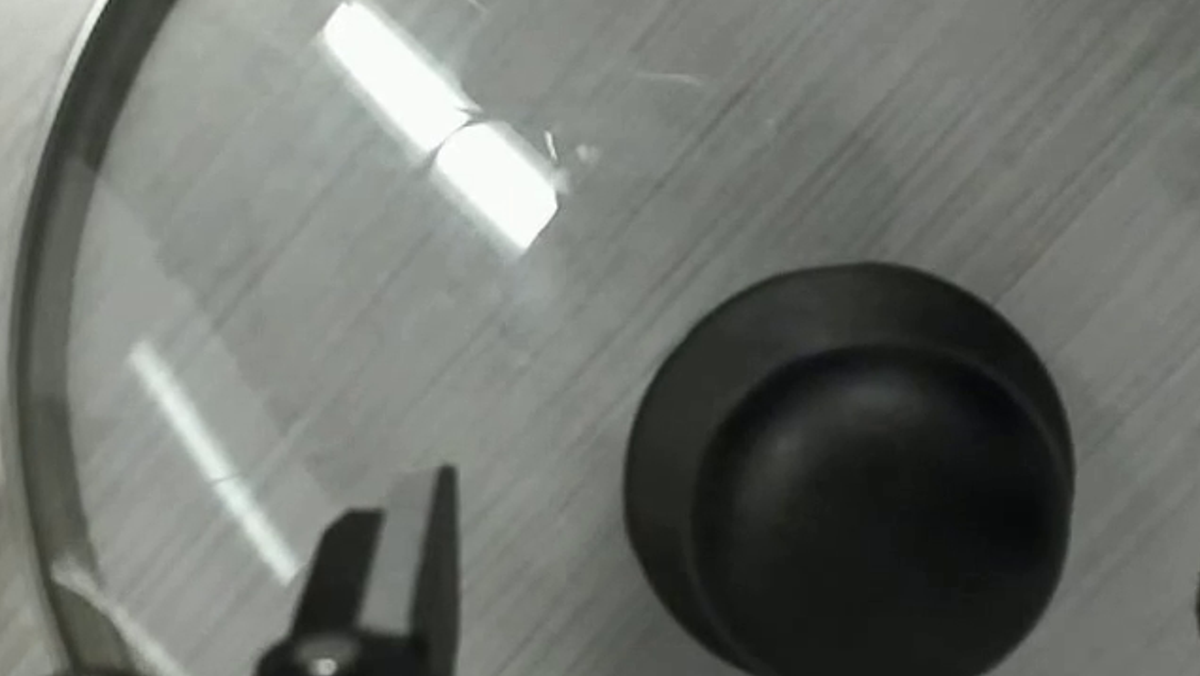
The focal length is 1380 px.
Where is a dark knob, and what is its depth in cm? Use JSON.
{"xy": [846, 457], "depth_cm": 15.8}
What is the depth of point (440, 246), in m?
0.215
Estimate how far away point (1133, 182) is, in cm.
20.9
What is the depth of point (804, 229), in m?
0.213
